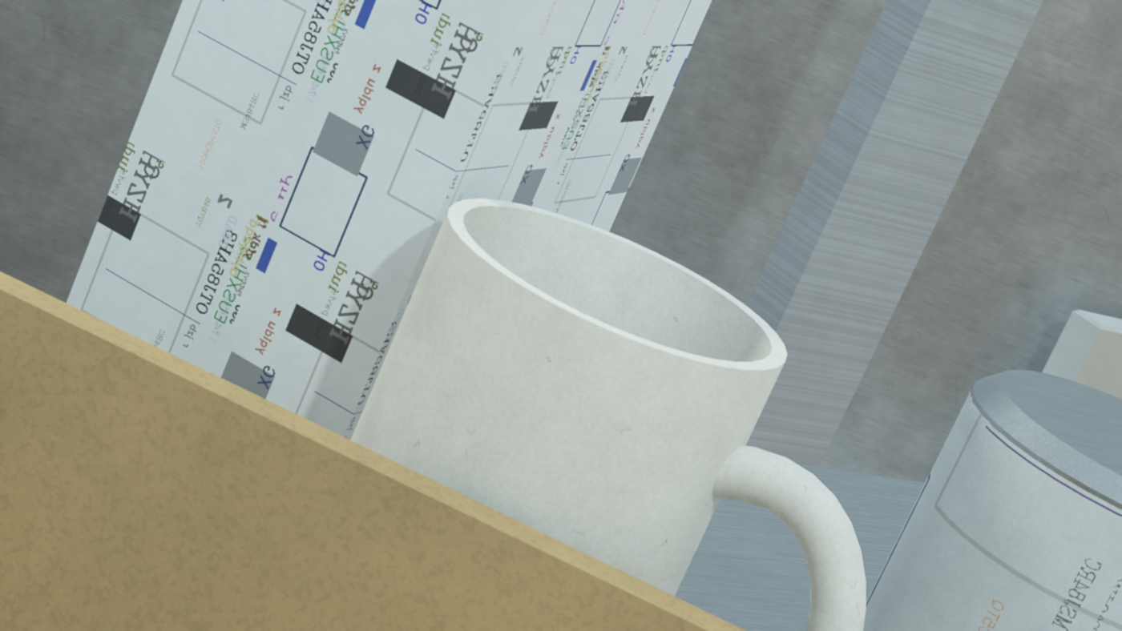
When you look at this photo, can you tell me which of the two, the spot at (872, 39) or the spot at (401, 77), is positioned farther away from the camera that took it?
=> The spot at (872, 39).
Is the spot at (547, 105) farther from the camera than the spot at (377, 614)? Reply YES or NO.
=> YES.
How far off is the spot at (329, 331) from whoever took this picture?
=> 51 centimeters.
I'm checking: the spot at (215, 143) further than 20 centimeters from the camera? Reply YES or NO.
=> YES.
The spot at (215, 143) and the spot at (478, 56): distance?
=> 6 centimeters.
